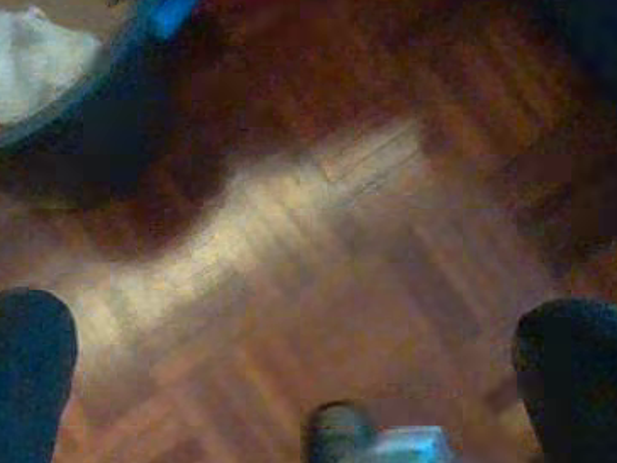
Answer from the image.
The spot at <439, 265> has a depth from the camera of 65.4 cm.
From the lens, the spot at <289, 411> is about 63.0 cm away.
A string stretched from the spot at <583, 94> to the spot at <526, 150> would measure 7.6 cm.
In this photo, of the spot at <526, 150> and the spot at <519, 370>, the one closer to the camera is the spot at <519, 370>.
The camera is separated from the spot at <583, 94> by 68.0 cm.
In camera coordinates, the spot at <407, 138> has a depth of 67.1 cm.
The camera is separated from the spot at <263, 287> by 64.7 cm.
